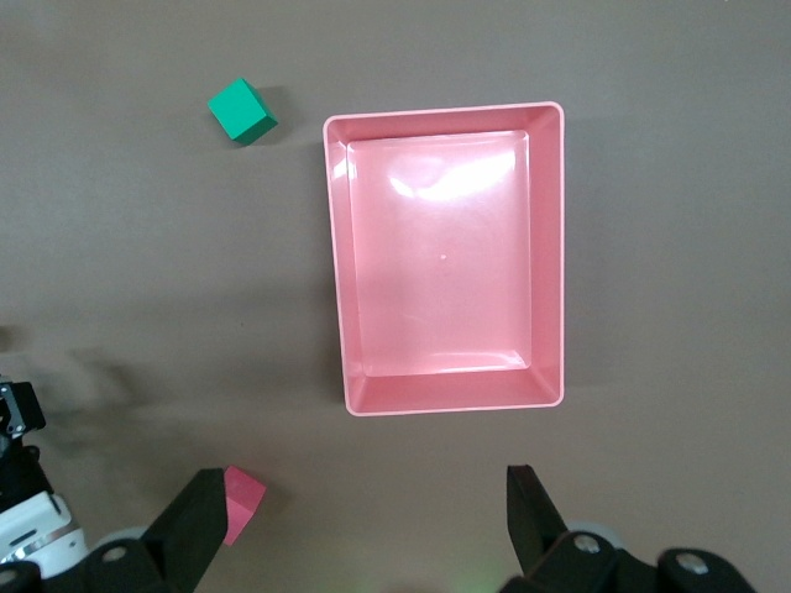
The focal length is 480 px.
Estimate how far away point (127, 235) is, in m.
0.602
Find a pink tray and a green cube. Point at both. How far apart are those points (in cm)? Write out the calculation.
Pink tray: at (446, 197), depth ~ 58.3 cm
Green cube: at (240, 110), depth ~ 52.6 cm
Gap in the image plane ~ 24.9 cm
Depth gap = 58.3 - 52.6 = 5.7 cm
Total distance = sqrt(gap in the image plane**2 + depth gap**2) = sqrt(24.9**2 + 5.7**2) = 25.5 cm
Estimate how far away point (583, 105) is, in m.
0.561
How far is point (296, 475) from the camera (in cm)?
65.9
